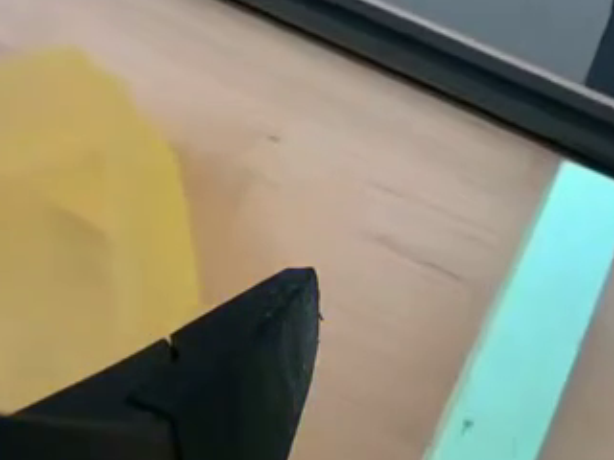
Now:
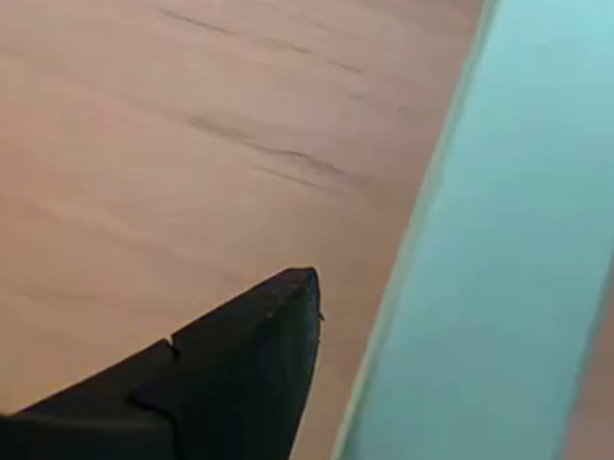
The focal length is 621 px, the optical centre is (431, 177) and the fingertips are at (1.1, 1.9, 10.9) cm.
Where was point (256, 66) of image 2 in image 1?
[415, 214]
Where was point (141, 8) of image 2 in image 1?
[359, 179]
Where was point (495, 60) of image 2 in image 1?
[543, 226]
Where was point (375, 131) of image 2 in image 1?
[475, 255]
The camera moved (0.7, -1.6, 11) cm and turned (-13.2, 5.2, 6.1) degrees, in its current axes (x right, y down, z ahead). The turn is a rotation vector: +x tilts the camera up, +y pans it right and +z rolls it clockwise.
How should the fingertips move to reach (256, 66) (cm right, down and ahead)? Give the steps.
Match in image 1: (415, 214)
Lens distortion: small
Without the rotation = (415, 214) rotated by (13.2, -5.2, -6.1) degrees = (354, 74)
Shift in x = 354 - 256 = 98 px
Pixels from centre = 354 - 431 = -77 px
Depth = (focal length * move right - pixels from centre * move ahead) / shift = (621 * 0.7 - (-77) * 11) / 98 = (434.7 - (-847)) / 98 = 1281.7 / 98 = 13.1 cm
Right of the camera = (x - centre x) * depth / focal length = (256 - 431) * 13.1 / 621 = -3.7 cm
Down from the camera = (y - centre y) * depth / focal length = (66 - 177) * 13.1 / 621 = -2.3 cm
From the fingertips = (right, down, depth) - fingertips = (-3.7, -2.3, 13.1) - (1.1, 1.9, 10.9) = (-4.8, -4.2, 2.2) cm
Is that point where the fingertips would close? no
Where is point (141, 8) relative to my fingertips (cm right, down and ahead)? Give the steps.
Match in image 1: (359, 179)
Lens distortion: small
Without the rotation = (359, 179) rotated by (13.2, -5.2, -6.1) degrees = (291, 44)
Shift in x = 291 - 141 = 150 px
Pixels from centre = 291 - 431 = -140 px
Depth = (focal length * move right - pixels from centre * move ahead) / shift = (621 * 0.7 - (-140) * 11) / 150 = (434.7 - (-1540)) / 150 = 1974.7 / 150 = 13.2 cm
Right of the camera = (x - centre x) * depth / focal length = (141 - 431) * 13.2 / 621 = -6.2 cm
Down from the camera = (y - centre y) * depth / focal length = (8 - 177) * 13.2 / 621 = -3.6 cm
From the fingertips = (right, down, depth) - fingertips = (-6.2, -3.6, 13.2) - (1.1, 1.9, 10.9) = (-7.3, -5.5, 2.3) cm
Is that point where the fingertips would close? no
